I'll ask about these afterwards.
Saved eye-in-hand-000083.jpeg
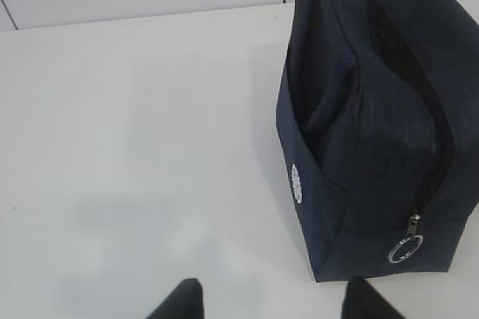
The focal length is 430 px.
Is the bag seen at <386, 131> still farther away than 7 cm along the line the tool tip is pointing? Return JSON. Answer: {"answer": true}
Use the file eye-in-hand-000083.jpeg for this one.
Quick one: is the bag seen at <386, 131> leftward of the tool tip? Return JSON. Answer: {"answer": false}
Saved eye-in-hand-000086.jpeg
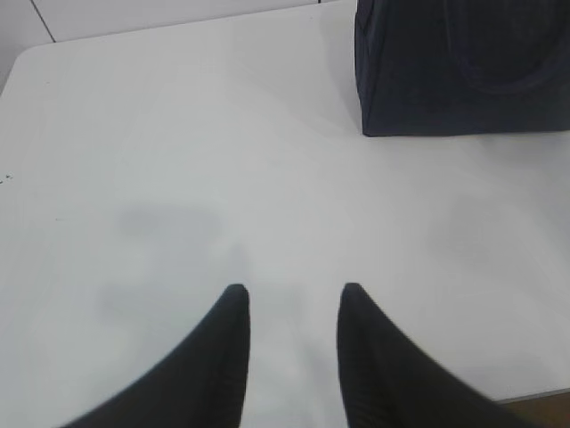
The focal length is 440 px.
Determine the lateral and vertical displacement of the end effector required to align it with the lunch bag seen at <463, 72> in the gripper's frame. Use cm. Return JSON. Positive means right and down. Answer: {"right_cm": 12.3, "down_cm": -4.4}
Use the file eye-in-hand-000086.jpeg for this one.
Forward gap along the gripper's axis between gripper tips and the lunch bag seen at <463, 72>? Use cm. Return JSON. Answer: {"answer_cm": 22.5}
